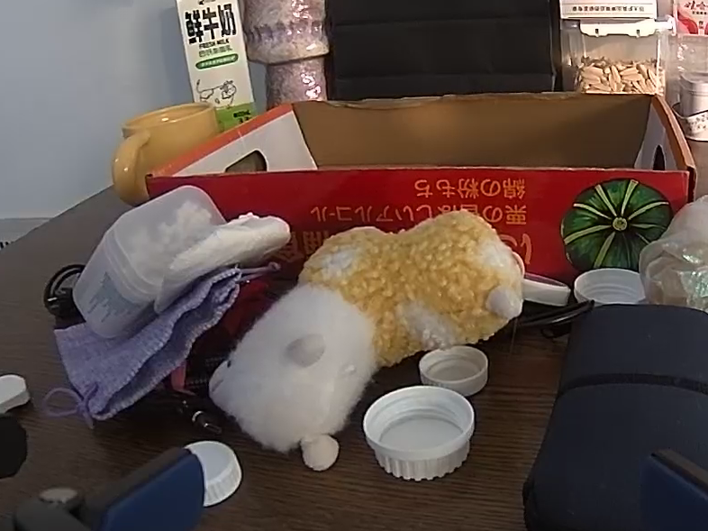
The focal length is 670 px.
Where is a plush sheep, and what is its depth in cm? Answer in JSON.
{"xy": [369, 315], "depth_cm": 27.4}
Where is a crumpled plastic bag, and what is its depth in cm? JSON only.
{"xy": [707, 260], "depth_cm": 28.5}
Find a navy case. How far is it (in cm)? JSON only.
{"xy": [649, 405], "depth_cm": 22.1}
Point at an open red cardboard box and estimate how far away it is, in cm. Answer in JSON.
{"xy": [423, 197], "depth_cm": 35.7}
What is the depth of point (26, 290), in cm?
44.1
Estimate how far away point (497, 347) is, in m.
0.32
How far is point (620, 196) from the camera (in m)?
0.33
